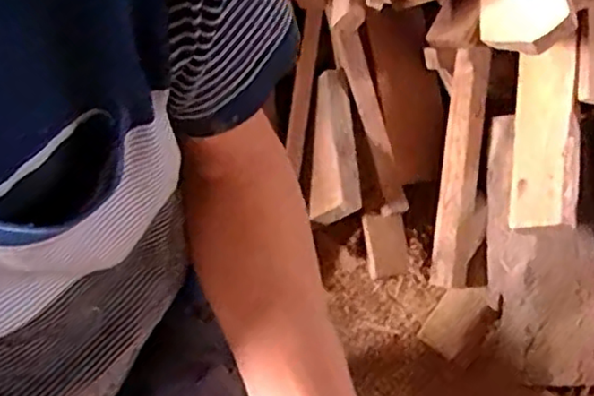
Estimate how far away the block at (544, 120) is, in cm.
121.3
